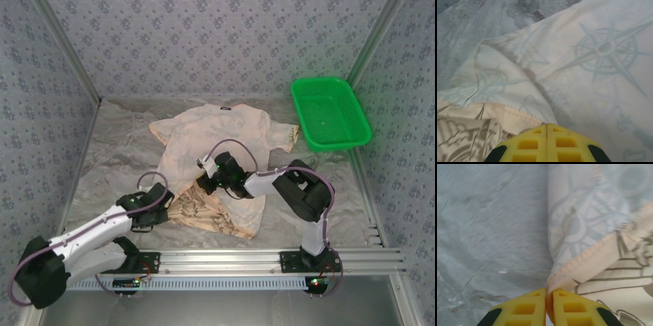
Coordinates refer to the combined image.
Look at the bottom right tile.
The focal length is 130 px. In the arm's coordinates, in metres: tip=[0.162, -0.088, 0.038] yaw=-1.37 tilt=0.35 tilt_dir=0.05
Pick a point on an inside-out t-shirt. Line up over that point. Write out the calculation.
Inside-out t-shirt: at (595, 265)
Spot straight below the gripper: (546, 281)
Offset right in the picture ≈ 0.037 m
Offset up in the picture ≈ 0.018 m
Picture right, in the arm's axes = (cos(yaw), sin(yaw)) = (cos(-1.37), sin(-1.37)) = (0.199, -0.980)
Picture up, in the arm's axes = (-sin(yaw), cos(yaw)) = (0.980, 0.199)
Move = offset right × picture right + offset up × picture up = 0.037 × (0.199, -0.980) + 0.018 × (0.980, 0.199) = (0.025, -0.033) m
Target = tip + move = (0.162, -0.088) + (0.025, -0.033) = (0.187, -0.121) m
Length of the move = √(0.025² + (-0.033)²) = 0.041 m
Lined up before moving (within 0.02 m)? 0.041 ≥ 0.02, so no
